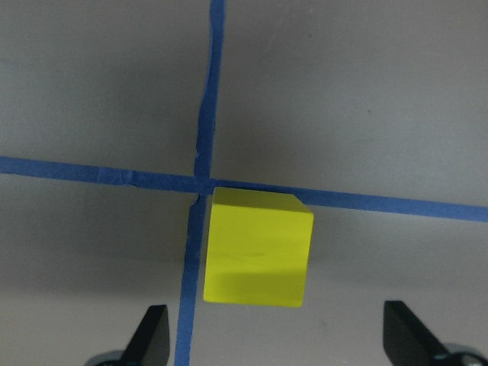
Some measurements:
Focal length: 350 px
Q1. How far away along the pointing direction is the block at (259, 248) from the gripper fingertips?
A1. About 1.5 cm along the axis.

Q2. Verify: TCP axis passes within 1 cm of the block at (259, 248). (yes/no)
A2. No

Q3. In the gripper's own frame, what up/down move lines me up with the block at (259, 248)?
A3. Go 2.5 cm up.

